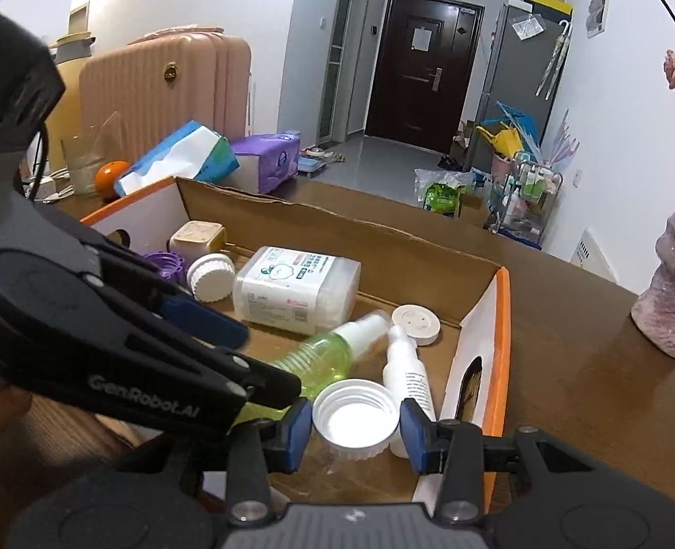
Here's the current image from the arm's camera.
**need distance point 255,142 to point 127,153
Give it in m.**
Around 0.220 metres.

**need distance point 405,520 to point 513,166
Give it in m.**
Around 2.160 metres.

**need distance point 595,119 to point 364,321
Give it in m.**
Around 1.776 metres.

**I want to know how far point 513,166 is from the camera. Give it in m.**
Approximately 1.834 metres.

